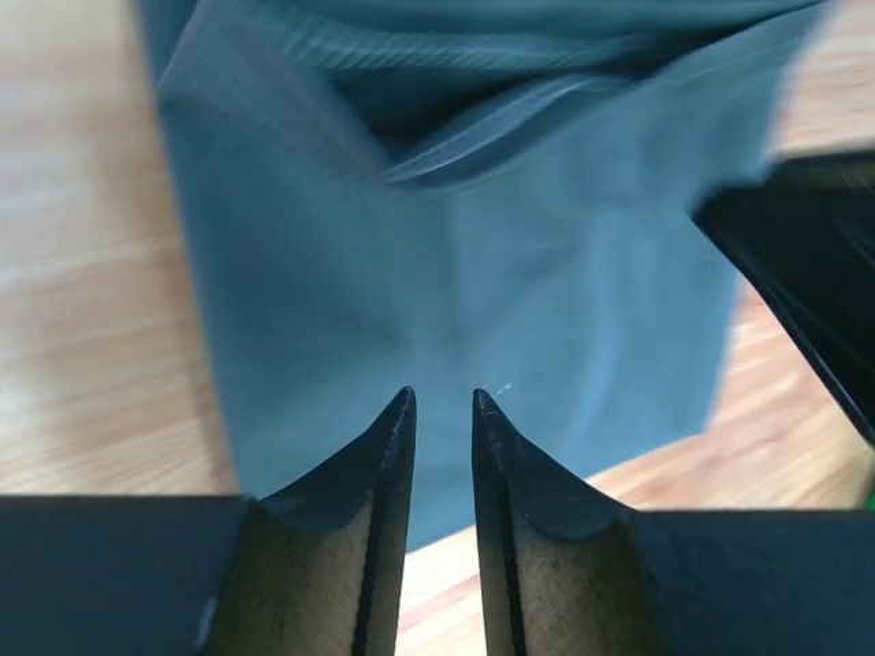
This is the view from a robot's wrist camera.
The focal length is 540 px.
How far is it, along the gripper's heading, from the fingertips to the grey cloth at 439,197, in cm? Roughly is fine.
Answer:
5 centimeters
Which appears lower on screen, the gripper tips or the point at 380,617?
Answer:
the point at 380,617
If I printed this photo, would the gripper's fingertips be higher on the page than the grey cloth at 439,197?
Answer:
no
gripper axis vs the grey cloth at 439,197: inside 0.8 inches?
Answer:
no
